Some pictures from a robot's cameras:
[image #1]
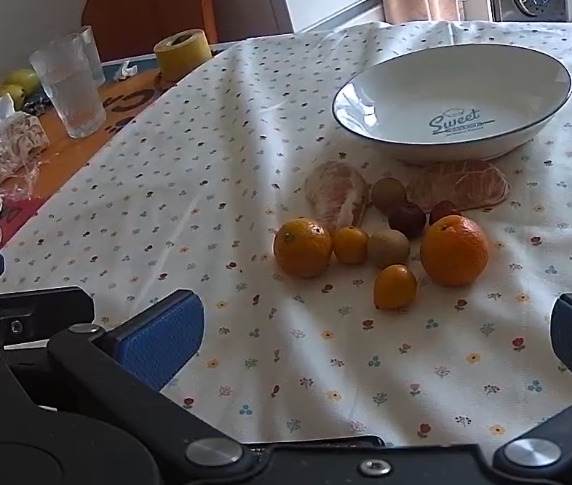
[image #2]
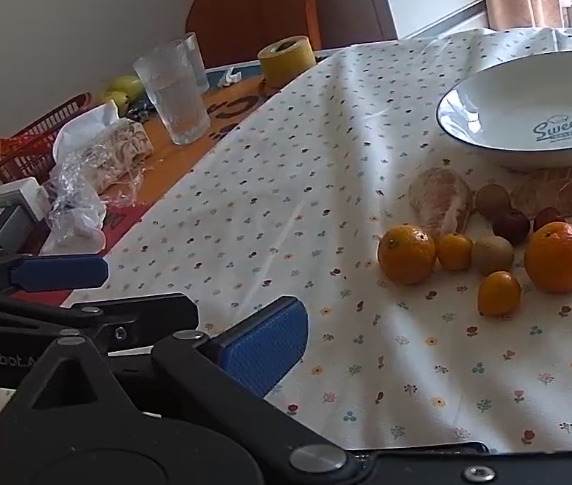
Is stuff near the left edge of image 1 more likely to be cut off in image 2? No
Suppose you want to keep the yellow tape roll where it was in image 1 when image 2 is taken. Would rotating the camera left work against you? Yes
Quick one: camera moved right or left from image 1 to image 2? Left
